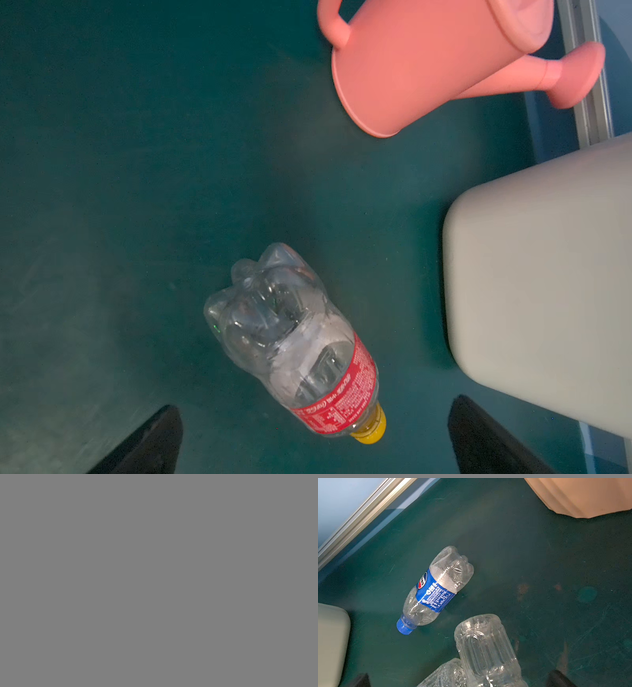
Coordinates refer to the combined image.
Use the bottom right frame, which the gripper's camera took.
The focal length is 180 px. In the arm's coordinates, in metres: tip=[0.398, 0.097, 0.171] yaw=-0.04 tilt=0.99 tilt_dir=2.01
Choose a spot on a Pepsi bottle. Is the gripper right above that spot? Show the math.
Pepsi bottle: at (433, 589)
Going straight down, the gripper lands at: (527, 664)
Offset right in the image ≈ -0.104 m
Offset up in the image ≈ 0.093 m
Image right, in the arm's axes = (cos(yaw), sin(yaw)) = (cos(-0.04), sin(-0.04)) = (0.999, -0.040)
Image up, in the arm's axes = (-sin(yaw), cos(yaw)) = (0.040, 0.999)
Move = offset right × image right + offset up × image up = -0.104 × (0.999, -0.040) + 0.093 × (0.040, 0.999) = (-0.100, 0.097) m
Goal = tip + move = (0.398, 0.097) + (-0.100, 0.097) = (0.298, 0.194) m
Length of the move = √((-0.100)² + 0.097²) = 0.139 m
Lined up (within 0.02 m)? 0.139 ≥ 0.02, so no
